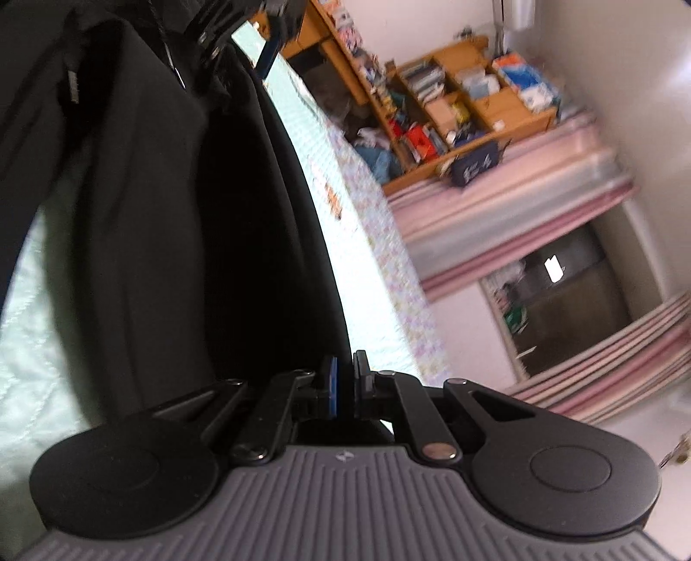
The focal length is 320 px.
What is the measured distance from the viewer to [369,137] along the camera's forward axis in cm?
214.7

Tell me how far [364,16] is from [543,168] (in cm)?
171.4

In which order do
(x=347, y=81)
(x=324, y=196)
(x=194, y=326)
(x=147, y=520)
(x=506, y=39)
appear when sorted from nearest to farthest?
(x=147, y=520), (x=194, y=326), (x=324, y=196), (x=347, y=81), (x=506, y=39)

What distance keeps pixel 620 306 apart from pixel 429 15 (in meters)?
3.00

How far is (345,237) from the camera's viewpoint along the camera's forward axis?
535mm

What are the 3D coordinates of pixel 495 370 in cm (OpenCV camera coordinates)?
(110.0, 63.0, 215.0)

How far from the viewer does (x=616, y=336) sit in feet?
5.70

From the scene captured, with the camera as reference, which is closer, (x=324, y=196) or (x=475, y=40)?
(x=324, y=196)

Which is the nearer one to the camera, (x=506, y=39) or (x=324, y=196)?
(x=324, y=196)

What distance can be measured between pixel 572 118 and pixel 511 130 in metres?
0.82

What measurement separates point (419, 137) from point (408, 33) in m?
0.88

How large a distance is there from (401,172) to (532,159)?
42.13 inches

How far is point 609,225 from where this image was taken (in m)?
2.19

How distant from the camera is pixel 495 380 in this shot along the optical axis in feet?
7.01

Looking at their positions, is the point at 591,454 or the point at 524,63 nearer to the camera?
the point at 591,454

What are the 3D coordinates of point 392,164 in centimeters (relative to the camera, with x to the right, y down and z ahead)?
(33.0, -85.5, 216.6)

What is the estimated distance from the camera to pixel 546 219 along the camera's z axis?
2033 millimetres

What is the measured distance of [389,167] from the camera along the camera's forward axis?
7.140 feet

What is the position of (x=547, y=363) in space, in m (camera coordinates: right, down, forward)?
(1.744, 0.680, 2.351)

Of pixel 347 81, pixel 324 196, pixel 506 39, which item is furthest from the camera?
pixel 506 39

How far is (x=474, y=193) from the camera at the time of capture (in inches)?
86.06

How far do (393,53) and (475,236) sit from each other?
1565 mm

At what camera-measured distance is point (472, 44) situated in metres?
1.98
